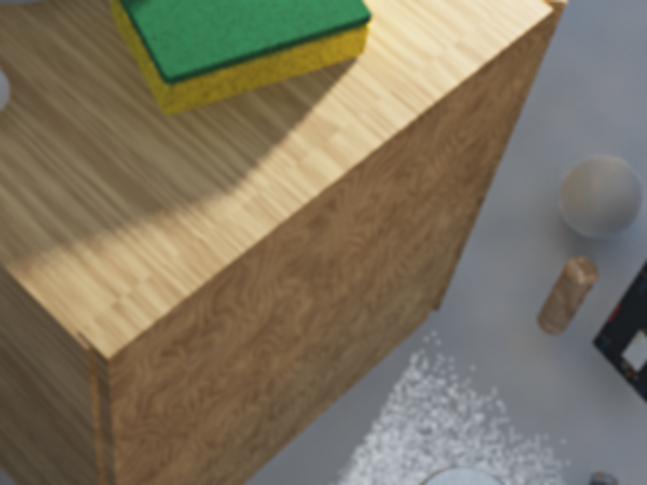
distance from camera to pixel (264, 412) (cm): 72.7
deeper object, pixel (604, 162) vs pixel (359, 309): pixel (604, 162)
pixel (346, 380) range from camera (cm): 83.1
